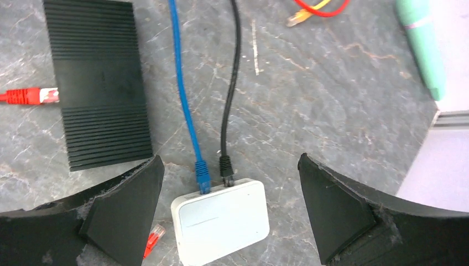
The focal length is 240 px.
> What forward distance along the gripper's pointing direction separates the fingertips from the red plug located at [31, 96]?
Approximately 58 millimeters.
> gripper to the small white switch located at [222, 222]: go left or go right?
Left.
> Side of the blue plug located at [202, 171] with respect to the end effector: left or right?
Left.
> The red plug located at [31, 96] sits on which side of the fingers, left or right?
Left.
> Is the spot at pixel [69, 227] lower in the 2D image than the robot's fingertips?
Yes.
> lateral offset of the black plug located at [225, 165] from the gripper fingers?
Left 7 millimeters.
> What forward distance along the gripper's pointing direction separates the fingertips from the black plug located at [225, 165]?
Approximately 60 millimeters.
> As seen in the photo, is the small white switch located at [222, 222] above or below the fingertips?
Below.
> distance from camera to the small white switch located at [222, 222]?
Approximately 252 millimeters.
